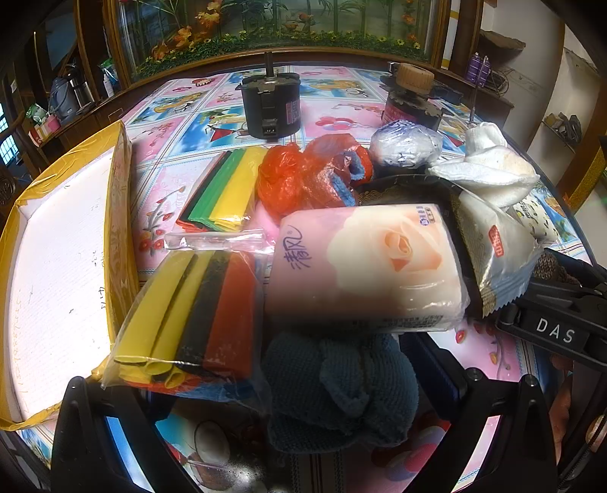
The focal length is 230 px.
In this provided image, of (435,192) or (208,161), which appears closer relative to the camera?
(435,192)

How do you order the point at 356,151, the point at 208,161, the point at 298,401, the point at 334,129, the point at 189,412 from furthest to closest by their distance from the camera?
the point at 334,129 > the point at 208,161 > the point at 356,151 > the point at 189,412 > the point at 298,401

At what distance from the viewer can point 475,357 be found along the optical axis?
101mm

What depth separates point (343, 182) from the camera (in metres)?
0.118

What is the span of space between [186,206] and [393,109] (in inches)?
7.72

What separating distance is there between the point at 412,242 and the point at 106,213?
16.8 centimetres

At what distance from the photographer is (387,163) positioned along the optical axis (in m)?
0.133

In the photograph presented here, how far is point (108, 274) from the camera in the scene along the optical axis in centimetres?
8.2

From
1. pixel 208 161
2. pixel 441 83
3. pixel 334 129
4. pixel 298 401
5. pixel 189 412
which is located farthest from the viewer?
pixel 441 83

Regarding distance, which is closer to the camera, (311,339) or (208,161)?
(311,339)

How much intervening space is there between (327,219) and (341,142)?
6.4 centimetres

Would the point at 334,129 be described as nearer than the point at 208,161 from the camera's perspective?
No

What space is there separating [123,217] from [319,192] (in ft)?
0.438

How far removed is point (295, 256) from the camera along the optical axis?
0.294ft

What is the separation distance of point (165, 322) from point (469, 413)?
100 mm

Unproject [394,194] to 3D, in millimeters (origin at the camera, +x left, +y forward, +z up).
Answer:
(-51, 119, 34)

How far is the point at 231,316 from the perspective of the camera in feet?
0.237

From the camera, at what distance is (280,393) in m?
0.064

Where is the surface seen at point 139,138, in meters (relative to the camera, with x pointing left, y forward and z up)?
(0.246, 0.253, 0.177)

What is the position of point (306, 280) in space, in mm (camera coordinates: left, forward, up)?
(-1, 84, -9)

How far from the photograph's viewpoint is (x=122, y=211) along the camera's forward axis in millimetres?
127

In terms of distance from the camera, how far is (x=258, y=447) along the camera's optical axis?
0.263ft

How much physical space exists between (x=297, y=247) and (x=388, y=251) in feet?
0.118
